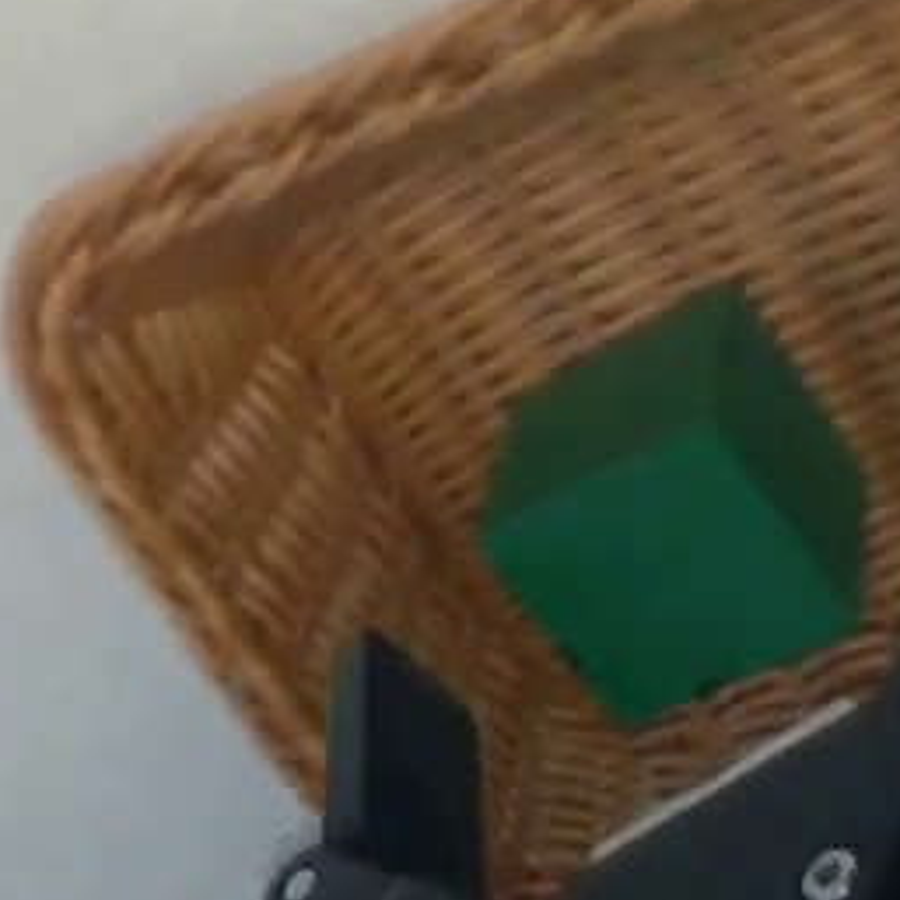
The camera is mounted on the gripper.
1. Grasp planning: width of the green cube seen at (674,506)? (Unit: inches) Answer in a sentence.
It's about 2.7 in across.
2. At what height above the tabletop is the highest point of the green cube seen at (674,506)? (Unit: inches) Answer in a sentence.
Its top is 2.6 in up.
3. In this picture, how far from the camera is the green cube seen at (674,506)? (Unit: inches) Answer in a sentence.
The green cube seen at (674,506) sits about 14.3 in away.
